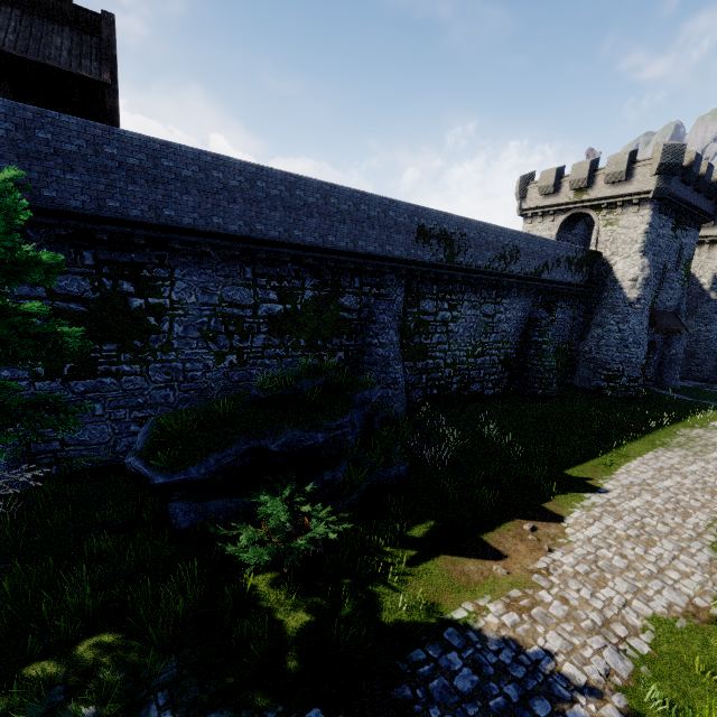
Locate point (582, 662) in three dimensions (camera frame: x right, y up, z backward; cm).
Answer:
(388, -528, -622)

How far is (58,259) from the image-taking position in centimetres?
595

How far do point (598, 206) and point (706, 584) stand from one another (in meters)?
27.2

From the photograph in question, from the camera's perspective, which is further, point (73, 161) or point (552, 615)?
point (73, 161)

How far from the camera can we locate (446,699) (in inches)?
216

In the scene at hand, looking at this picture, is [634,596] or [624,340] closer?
[634,596]

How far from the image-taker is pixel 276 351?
15258mm

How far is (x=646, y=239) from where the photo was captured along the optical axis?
2492 cm

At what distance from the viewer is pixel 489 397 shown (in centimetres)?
2397

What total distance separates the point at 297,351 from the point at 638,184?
86.5ft

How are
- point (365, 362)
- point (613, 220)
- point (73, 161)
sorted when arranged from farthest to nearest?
point (613, 220) > point (365, 362) > point (73, 161)

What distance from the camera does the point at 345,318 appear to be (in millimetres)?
16750

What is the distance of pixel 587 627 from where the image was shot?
693cm

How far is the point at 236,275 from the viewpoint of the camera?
13.8 metres

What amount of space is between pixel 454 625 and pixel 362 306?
1291cm

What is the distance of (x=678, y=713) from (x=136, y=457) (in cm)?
1184

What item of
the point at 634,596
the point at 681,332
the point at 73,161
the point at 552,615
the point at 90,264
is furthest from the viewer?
the point at 681,332

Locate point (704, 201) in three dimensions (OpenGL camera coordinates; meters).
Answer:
(26.48, 12.06, -27.47)

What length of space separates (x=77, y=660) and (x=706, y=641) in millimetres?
11210

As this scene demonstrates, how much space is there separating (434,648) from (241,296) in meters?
12.3

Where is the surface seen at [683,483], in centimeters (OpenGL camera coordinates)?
(1188, -456, -1309)

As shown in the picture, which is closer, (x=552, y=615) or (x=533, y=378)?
(x=552, y=615)

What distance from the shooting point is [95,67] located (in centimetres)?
1049
